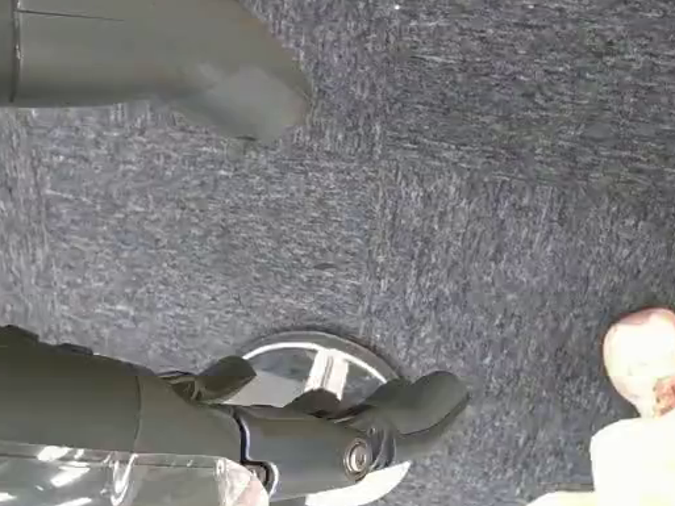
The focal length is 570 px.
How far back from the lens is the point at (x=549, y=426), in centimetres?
Approx. 84.6cm.

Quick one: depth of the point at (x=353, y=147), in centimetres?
Approx. 73.8cm.

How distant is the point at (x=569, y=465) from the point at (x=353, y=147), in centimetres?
Approx. 57.6cm.

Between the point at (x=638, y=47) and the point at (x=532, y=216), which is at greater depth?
The point at (x=532, y=216).

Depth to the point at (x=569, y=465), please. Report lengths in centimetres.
Approx. 86.5cm.

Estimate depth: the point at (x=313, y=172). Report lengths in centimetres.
Approx. 76.5cm.

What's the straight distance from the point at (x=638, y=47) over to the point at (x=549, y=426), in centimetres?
Approx. 52.6cm.

